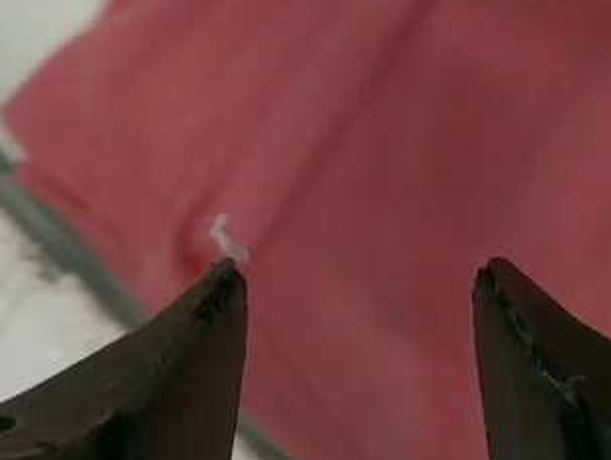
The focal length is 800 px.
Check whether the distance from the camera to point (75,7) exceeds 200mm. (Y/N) Y
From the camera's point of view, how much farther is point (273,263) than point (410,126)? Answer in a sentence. The depth gap between point (410,126) and the farther point (273,263) is 39mm.
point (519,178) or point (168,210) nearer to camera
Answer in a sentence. Depth-wise, of point (519,178) and point (168,210), the nearer is point (519,178).
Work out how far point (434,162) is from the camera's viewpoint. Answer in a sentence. Point (434,162) has a depth from the camera of 256mm.
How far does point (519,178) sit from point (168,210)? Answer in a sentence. The Euclidean distance from point (168,210) to point (519,178) measures 138mm.
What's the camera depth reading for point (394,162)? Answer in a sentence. Relative to the camera, point (394,162) sits at a depth of 263mm.
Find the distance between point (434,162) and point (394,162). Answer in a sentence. Between point (434,162) and point (394,162), the distance is 14mm.
